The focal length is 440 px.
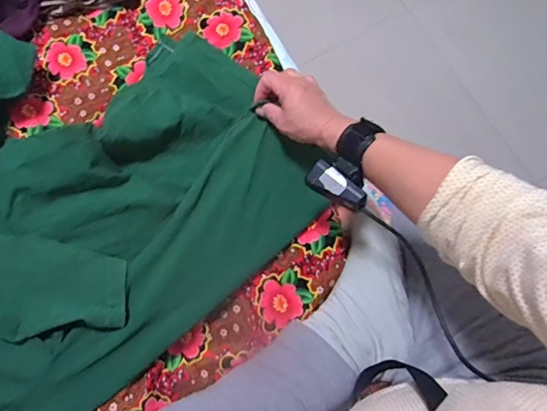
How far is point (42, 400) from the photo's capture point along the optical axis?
0.490m

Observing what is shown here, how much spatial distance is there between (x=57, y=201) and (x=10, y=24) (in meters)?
0.267

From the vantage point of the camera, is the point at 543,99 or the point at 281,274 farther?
the point at 543,99

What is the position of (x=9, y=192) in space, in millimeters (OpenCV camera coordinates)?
(-326, -16, 520)

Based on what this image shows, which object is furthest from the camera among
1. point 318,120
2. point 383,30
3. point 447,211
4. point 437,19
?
point 383,30

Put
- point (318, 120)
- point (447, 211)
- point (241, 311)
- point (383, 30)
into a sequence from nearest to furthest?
point (447, 211) → point (318, 120) → point (241, 311) → point (383, 30)

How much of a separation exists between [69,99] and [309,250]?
401 millimetres

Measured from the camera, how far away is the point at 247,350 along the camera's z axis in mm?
579

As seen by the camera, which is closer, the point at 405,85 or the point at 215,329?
the point at 215,329

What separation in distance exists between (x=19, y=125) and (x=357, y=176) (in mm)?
441

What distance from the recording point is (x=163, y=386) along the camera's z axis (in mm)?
547

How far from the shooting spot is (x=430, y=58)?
4.449 feet

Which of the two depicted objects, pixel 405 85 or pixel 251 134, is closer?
pixel 251 134

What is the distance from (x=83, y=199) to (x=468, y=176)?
44.1 centimetres

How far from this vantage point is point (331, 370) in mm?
532

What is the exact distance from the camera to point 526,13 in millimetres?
1241

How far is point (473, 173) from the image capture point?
0.403 metres

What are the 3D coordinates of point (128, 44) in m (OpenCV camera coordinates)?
(-0.219, -0.243, 0.644)

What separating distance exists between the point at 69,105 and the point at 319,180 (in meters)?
0.377

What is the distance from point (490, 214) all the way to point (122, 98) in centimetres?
46.7

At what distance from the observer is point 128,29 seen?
0.645m

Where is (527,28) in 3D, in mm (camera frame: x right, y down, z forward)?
(683, -482, 1251)

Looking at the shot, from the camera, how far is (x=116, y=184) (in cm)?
56.9
